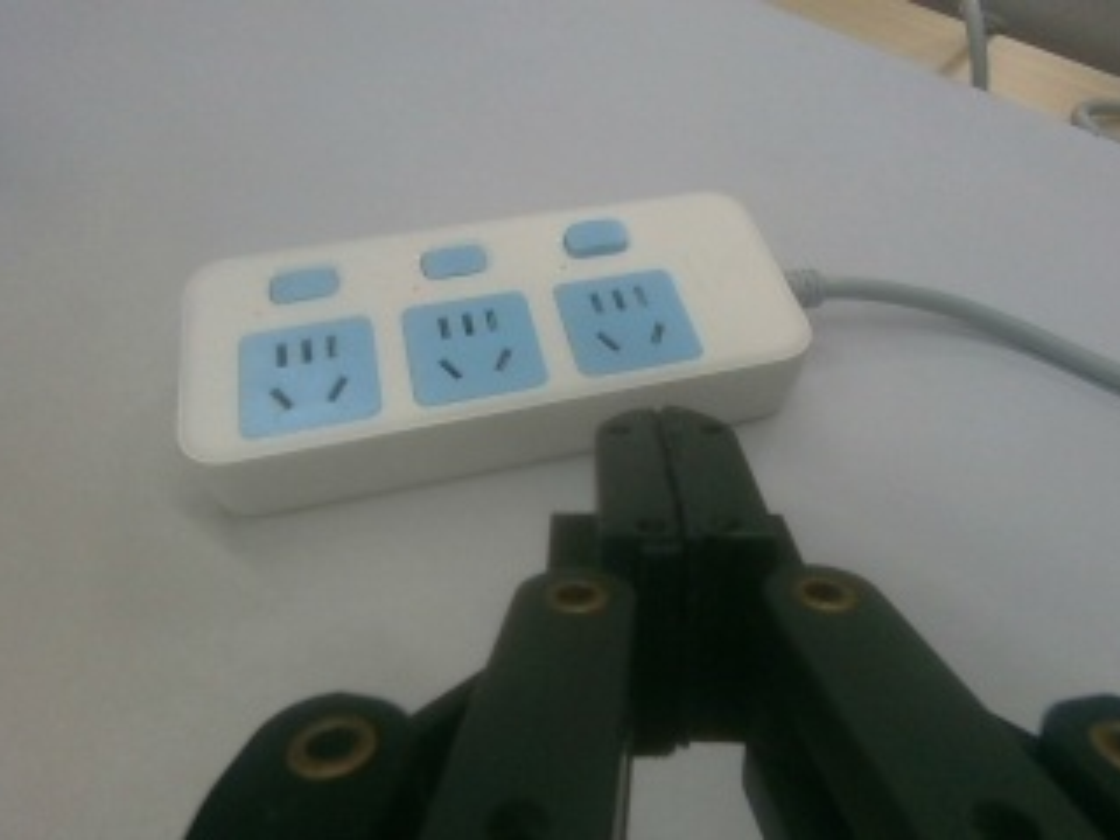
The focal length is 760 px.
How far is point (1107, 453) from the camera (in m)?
0.227
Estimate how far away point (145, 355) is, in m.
0.233
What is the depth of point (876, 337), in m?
0.250
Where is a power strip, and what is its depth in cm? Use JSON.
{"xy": [418, 358], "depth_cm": 19.7}
